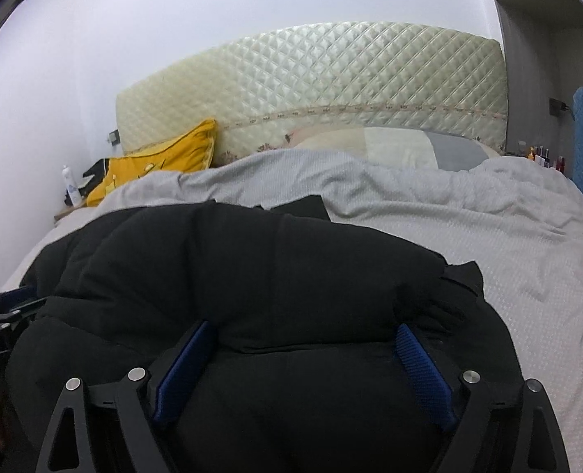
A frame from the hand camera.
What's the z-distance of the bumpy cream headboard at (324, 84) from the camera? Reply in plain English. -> Looks like 782 mm.
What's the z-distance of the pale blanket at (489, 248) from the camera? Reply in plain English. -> Looks like 265 mm.
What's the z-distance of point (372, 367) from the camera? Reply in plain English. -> Looks like 97 mm.
